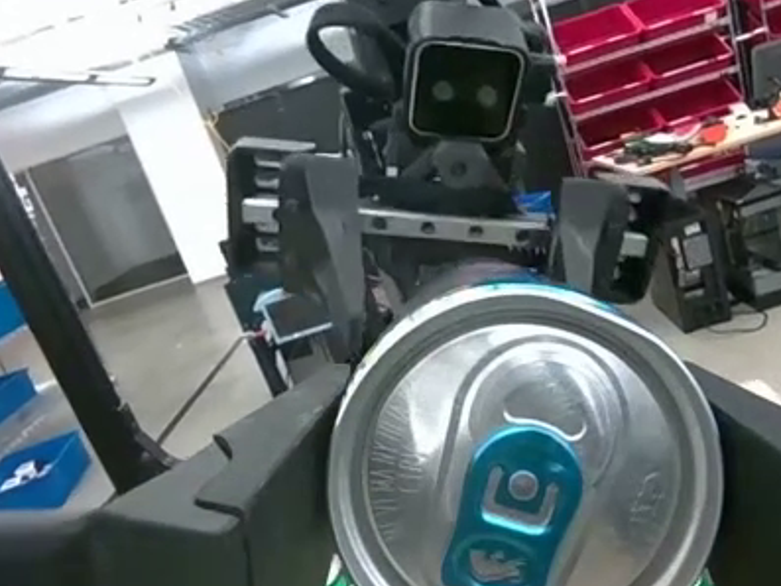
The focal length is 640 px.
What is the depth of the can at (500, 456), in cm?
8.6
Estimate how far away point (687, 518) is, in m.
0.09
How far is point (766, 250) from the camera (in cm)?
292.1
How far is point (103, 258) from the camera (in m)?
5.43
